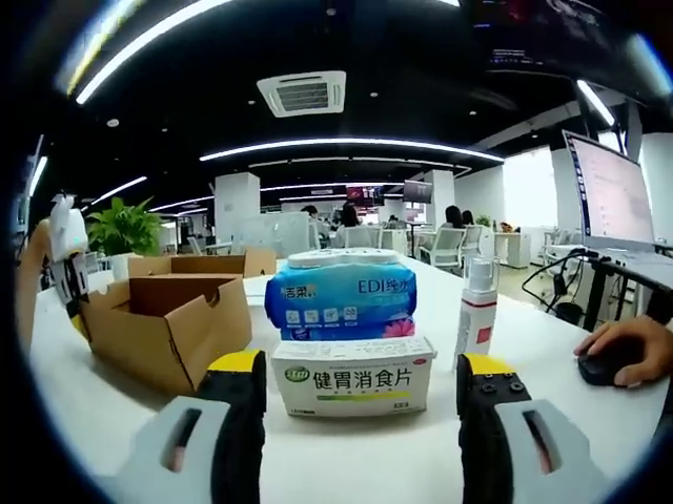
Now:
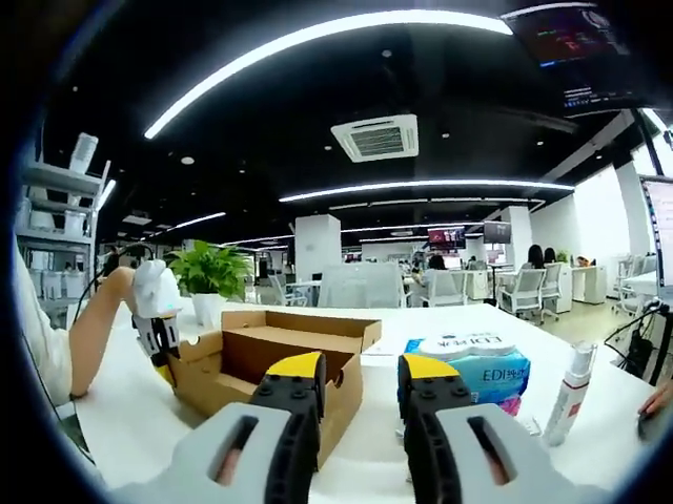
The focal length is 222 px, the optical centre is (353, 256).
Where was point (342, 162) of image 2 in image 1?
[265, 117]
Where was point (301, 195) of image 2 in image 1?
[221, 153]
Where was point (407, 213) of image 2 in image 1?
[328, 171]
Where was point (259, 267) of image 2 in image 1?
[180, 233]
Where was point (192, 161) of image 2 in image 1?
[117, 123]
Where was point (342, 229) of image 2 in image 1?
[261, 187]
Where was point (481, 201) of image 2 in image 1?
[404, 162]
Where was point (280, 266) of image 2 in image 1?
[201, 230]
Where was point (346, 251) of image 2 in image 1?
[265, 209]
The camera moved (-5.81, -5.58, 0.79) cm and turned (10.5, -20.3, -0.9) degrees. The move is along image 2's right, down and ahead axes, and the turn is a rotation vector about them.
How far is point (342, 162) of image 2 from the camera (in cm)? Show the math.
Same point in image 1: (265, 117)
Lens distortion: too large to triangulate
Depth ≈ 311.9 cm
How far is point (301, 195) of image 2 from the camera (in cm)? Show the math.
Same point in image 1: (221, 153)
Lens distortion: too large to triangulate
Depth ≈ 420.1 cm
